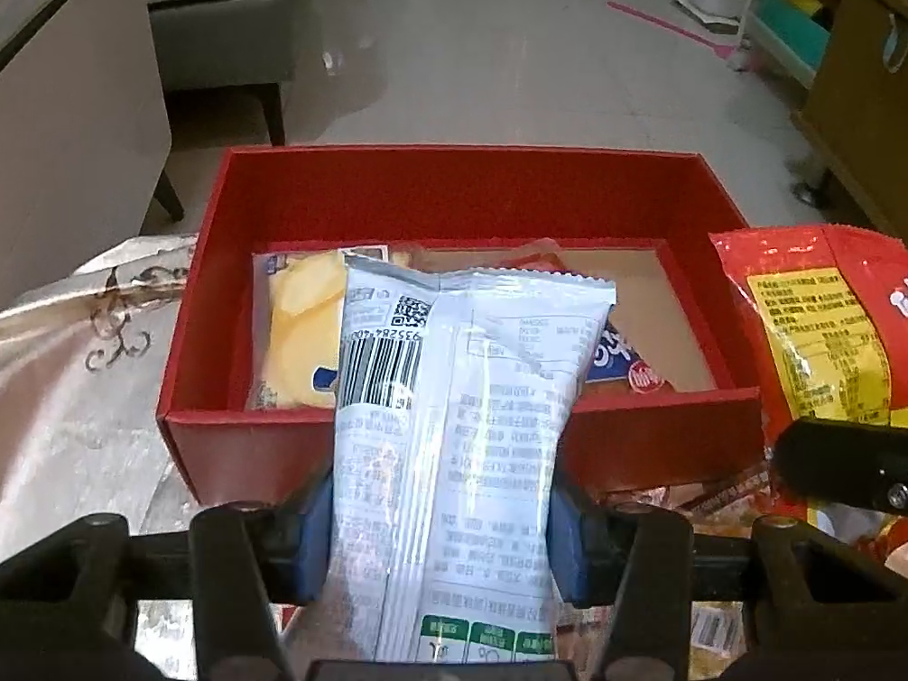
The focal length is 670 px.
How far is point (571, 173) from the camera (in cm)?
38.3
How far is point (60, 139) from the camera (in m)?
0.454
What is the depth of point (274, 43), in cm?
80.7
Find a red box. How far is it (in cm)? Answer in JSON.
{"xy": [277, 197], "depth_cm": 37.4}
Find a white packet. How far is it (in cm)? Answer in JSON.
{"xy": [462, 369], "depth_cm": 14.4}
